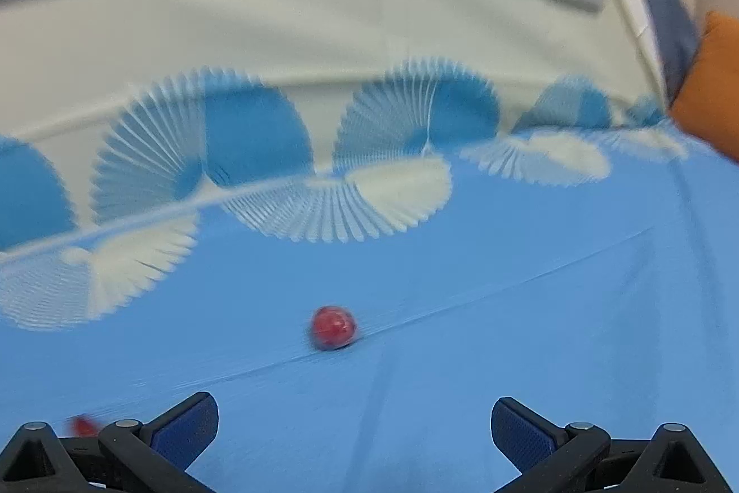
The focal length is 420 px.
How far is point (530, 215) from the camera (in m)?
0.429
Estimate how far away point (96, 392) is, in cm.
27.3
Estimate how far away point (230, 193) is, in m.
0.490
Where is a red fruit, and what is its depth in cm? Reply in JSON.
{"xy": [331, 321], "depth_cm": 29.8}
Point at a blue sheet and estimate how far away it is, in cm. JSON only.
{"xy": [632, 291], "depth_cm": 32.6}
